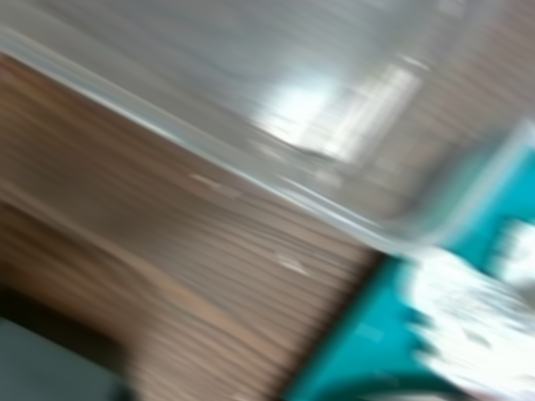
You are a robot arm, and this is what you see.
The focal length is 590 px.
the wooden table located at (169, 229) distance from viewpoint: 11in
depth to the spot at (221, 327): 12in
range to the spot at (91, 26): 10in
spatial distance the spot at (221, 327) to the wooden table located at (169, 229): 2in
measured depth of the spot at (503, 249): 12in
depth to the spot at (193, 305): 12in
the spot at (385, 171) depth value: 11in
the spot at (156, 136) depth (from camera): 11in
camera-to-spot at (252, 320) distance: 12in
